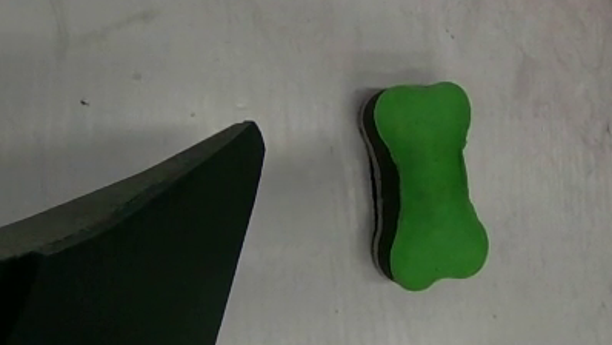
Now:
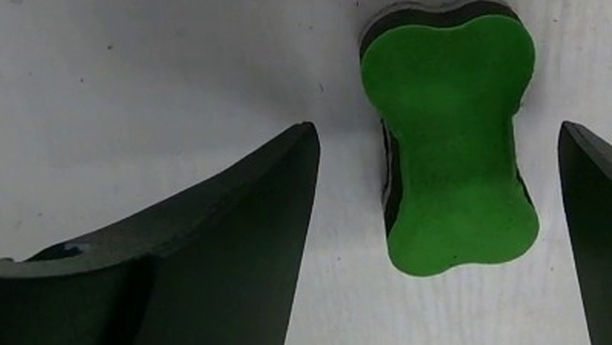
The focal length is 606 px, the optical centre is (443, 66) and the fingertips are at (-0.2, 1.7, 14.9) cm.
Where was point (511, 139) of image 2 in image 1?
[463, 167]
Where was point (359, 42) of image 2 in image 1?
[356, 116]
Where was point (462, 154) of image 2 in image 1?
[437, 177]
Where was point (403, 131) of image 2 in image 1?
[401, 156]
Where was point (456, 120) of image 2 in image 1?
[431, 151]
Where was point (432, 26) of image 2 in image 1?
[413, 86]
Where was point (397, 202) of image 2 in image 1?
[394, 221]
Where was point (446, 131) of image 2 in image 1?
[427, 158]
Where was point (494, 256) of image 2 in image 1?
[462, 270]
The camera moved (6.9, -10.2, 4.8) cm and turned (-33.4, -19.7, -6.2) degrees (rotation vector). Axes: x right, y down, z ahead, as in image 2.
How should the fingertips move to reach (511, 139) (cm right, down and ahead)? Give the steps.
Same point in image 1: (463, 167)
Lens distortion: small
Corrected for the turn = (463, 167) rotated by (33.4, 19.7, 6.2) degrees = (709, -198)
Disparity in y = -198 - 139 = -337 px
Pixels from centre = -198 - 66 = -264 px
Depth = (focal length * move down - pixels from centre * move ahead) / disparity = (606 * (-10.2) - (-264) * 4.8) / (-337) = (-6181.2 - (-1267.2)) / (-337) = -4914 / (-337) = 14.6 cm
Right of the camera = (x - centre x) * depth / focal length = (511 - 443) * 14.6 / 606 = 1.6 cm
Down from the camera = (y - centre y) * depth / focal length = (139 - 66) * 14.6 / 606 = 1.8 cm
Offset = (right, down, depth) - fingertips = (1.6, 1.8, 14.6) - (-0.2, 1.7, 14.9) = (1.8, 0.1, -0.3) cm
Would the fingertips close on that exact spot? yes
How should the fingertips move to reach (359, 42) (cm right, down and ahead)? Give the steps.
Same point in image 1: (356, 116)
Lens distortion: small
Corrected for the turn = (356, 116) rotated by (33.4, 19.7, 6.2) degrees = (592, -270)
Disparity in y = -270 - 42 = -312 px
Pixels from centre = -270 - 66 = -336 px
Depth = (focal length * move down - pixels from centre * move ahead) / disparity = (606 * (-10.2) - (-336) * 4.8) / (-312) = (-6181.2 - (-1612.8)) / (-312) = -4568.4 / (-312) = 14.6 cm
Right of the camera = (x - centre x) * depth / focal length = (359 - 443) * 14.6 / 606 = -2.0 cm
Down from the camera = (y - centre y) * depth / focal length = (42 - 66) * 14.6 / 606 = -0.6 cm
Offset = (right, down, depth) - fingertips = (-2.0, -0.6, 14.6) - (-0.2, 1.7, 14.9) = (-1.8, -2.3, -0.3) cm
Would the fingertips close on that exact spot? no
